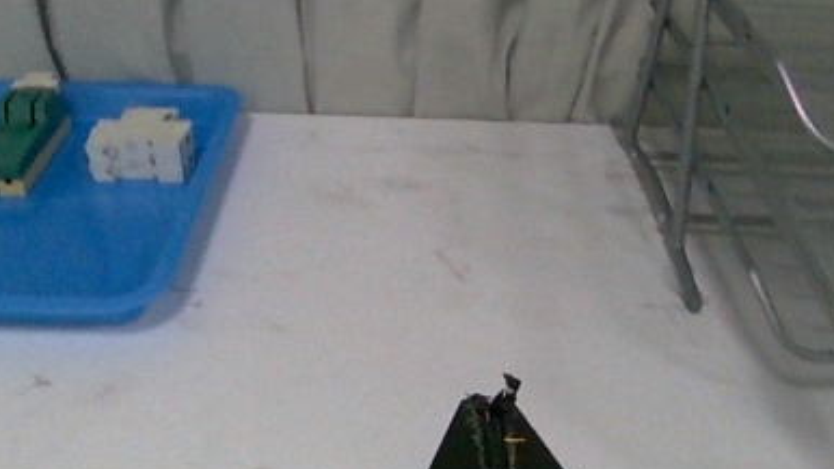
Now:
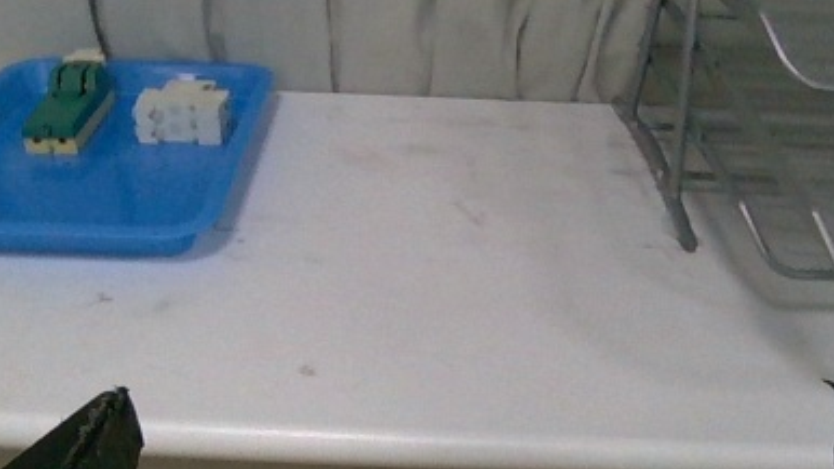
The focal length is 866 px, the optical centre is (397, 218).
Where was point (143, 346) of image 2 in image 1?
[81, 444]
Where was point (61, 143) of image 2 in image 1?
[7, 184]
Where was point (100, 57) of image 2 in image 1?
[53, 81]
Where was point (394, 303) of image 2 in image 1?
[364, 384]
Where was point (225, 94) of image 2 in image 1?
[187, 125]
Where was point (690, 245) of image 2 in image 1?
[694, 304]
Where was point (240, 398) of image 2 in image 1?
out of view
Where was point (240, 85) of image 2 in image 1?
[206, 110]
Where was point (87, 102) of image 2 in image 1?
[36, 136]
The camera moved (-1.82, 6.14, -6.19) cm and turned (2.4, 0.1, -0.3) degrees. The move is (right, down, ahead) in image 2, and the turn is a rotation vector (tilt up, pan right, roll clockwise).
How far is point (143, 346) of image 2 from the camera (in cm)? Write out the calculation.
Same point in image 1: (81, 444)
Lens distortion: small
Without the rotation = (81, 444) rotated by (-2.4, -0.1, 0.3) degrees = (74, 482)
Disparity in y = 482 - 346 = 136 px
Pixels from centre = 482 - 218 = 264 px
Depth = (focal length · move down - pixels from centre · move ahead) / disparity = (866 · 6.14 - 264 · (-6.19)) / 136 = (5317.24 - (-1634.16)) / 136 = 6951.4 / 136 = 51.1 cm
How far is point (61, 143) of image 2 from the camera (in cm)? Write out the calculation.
Same point in image 1: (7, 184)
Lens distortion: small
Without the rotation = (7, 184) rotated by (-2.4, -0.1, 0.3) degrees = (6, 218)
Disparity in y = 218 - 143 = 75 px
Pixels from centre = 218 - 218 = 0 px
Depth = (focal length · move down - pixels from centre · move ahead) / disparity = (866 · 6.14 - 0 · (-6.19)) / 75 = (5317.24 - 0) / 75 = 5317.24 / 75 = 70.9 cm
